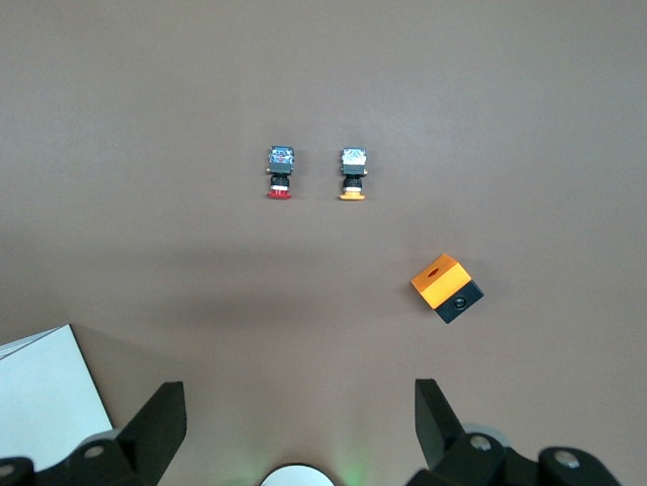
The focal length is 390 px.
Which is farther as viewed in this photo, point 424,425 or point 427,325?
point 427,325

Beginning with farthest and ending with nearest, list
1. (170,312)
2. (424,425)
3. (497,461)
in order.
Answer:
(170,312)
(424,425)
(497,461)

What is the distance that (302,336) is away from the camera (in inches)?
26.12

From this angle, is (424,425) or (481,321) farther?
(481,321)

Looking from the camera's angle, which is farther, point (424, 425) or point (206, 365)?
point (206, 365)

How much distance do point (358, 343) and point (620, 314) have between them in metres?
0.437

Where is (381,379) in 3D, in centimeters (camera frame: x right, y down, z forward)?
(9.6, 23.1, 67.2)

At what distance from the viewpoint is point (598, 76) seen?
0.584 m

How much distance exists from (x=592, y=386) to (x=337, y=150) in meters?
0.590

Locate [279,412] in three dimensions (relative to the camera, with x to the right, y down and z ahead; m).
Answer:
(-0.082, 0.296, 0.687)

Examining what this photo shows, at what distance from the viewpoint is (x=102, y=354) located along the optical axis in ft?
2.219

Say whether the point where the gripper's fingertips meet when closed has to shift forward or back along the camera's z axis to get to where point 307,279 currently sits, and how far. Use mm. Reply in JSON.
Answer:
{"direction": "forward", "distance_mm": 484}

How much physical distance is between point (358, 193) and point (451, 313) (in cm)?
22.4

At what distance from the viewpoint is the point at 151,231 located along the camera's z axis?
640mm

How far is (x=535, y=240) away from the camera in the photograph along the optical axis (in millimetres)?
627

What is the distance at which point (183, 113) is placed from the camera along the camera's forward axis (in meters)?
0.609

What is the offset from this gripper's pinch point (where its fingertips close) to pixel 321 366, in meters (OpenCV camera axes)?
(0.004, 0.148, 0.507)

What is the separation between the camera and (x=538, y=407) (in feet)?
2.209

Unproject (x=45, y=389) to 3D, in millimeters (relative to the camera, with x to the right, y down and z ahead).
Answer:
(-418, 216, 579)

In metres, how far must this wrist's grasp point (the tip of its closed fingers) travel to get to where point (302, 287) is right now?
0.487

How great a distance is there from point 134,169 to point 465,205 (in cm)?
53.1

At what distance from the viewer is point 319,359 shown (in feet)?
2.197

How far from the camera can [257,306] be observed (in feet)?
2.154

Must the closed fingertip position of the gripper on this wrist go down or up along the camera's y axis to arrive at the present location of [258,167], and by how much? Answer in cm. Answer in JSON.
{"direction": "up", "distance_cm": 18.1}

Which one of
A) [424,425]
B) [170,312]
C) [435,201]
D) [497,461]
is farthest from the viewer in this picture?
[170,312]

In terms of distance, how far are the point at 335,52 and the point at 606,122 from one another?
428 millimetres

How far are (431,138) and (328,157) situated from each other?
0.162 metres
